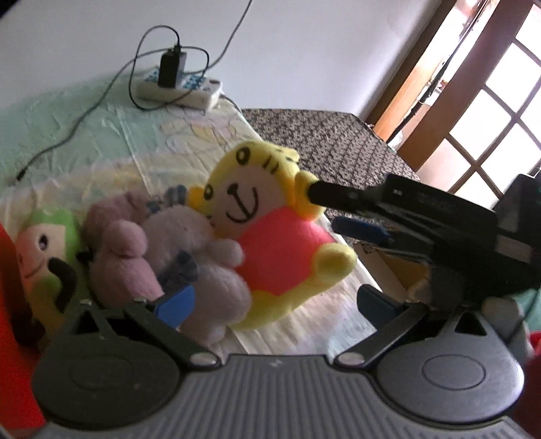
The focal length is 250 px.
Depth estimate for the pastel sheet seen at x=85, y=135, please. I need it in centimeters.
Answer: 28.9 cm
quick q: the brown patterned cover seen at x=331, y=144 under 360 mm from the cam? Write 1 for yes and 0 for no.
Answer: 0
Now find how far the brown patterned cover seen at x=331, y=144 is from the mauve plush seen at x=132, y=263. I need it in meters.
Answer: 0.750 m
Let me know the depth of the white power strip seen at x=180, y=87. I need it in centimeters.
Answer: 39.0 cm
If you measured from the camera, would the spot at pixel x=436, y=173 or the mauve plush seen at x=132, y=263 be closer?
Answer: The mauve plush seen at x=132, y=263
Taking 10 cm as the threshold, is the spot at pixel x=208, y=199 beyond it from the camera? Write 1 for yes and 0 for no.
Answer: 1
